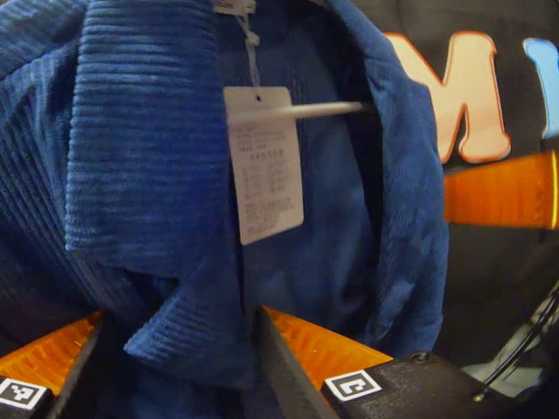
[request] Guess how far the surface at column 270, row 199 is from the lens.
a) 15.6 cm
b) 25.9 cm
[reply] a) 15.6 cm
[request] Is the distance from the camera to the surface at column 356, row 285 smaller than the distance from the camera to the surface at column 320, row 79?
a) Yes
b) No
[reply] b) No
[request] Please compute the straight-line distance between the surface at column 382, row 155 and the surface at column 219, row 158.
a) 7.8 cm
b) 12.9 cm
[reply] b) 12.9 cm
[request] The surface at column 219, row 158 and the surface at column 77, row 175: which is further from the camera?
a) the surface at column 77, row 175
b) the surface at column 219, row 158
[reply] b) the surface at column 219, row 158
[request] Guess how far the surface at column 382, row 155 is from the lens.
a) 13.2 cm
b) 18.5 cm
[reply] b) 18.5 cm
